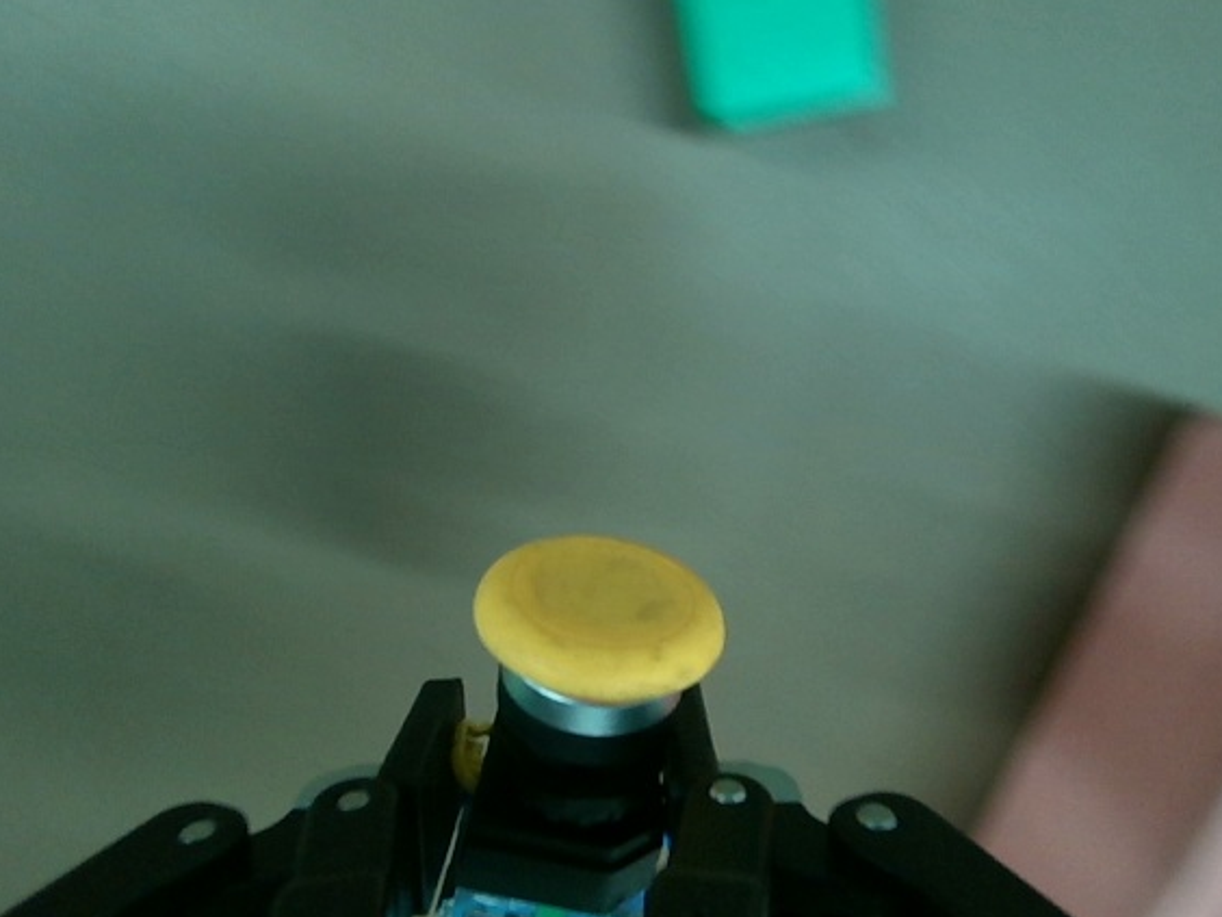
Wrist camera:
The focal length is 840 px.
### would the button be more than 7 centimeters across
no

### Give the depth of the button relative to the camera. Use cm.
12.9 centimeters

